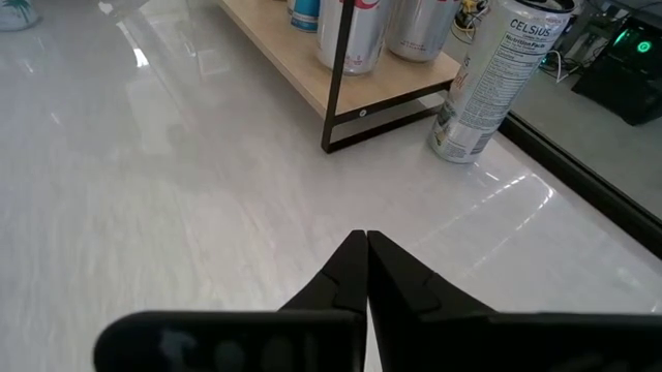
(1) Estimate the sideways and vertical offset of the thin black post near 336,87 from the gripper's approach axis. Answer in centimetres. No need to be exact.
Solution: 1 centimetre to the left, 4 centimetres up
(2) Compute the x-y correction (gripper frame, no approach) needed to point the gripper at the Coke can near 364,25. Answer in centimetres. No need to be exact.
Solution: 2 centimetres right and 9 centimetres up
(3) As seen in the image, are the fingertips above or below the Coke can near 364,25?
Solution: below
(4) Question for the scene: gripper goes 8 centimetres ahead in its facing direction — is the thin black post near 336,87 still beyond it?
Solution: yes
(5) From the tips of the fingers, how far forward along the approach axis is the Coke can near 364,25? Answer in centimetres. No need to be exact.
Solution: roughly 24 centimetres
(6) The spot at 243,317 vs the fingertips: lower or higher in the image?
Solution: lower
